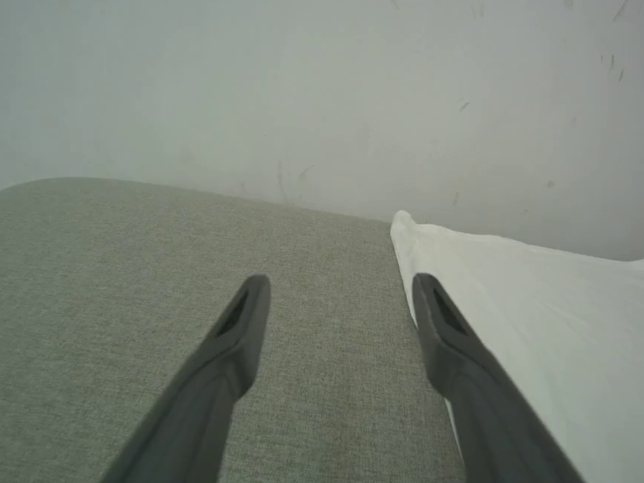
- greater camera distance (pixel (510, 5), pixel (578, 296)): Pixel (510, 5).
- camera range to pixel (19, 121): 23 inches.
- front-most of pixel (65, 297), pixel (71, 33): Pixel (65, 297).
- pixel (278, 172) z distance from camera: 22 inches.
- pixel (51, 314) range from camera: 10 inches.
